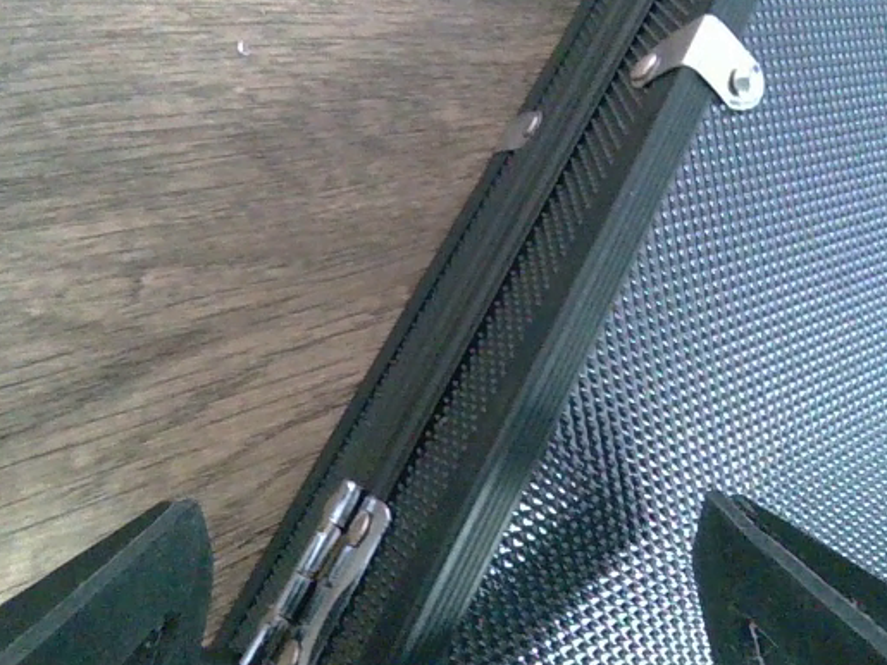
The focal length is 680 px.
the silver latch at (705, 45) from gripper fingertips	3.4 in
gripper aim correction toward the silver hinge at (298, 622)	Left 0.9 in, down 0.6 in
the silver hinge at (298, 622) z-depth	3.9 in
